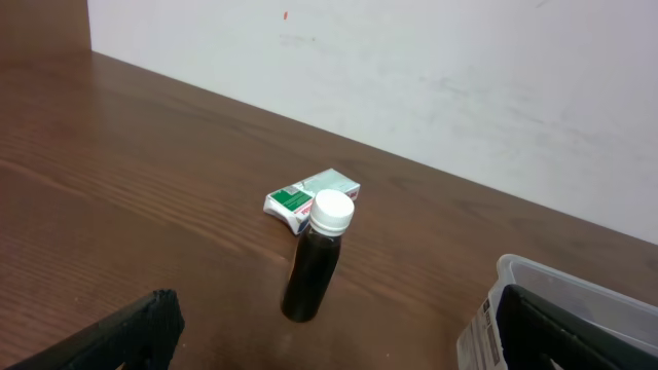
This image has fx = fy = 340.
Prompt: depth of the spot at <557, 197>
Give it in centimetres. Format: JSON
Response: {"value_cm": 60.2}

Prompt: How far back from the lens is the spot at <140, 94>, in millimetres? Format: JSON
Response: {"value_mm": 541}

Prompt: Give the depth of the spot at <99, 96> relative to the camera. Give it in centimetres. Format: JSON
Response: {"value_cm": 49.9}

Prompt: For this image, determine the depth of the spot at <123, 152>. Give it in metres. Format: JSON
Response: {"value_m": 0.402}

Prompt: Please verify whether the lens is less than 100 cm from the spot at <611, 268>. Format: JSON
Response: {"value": true}

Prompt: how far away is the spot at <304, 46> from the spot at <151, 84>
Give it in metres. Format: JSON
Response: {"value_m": 0.278}

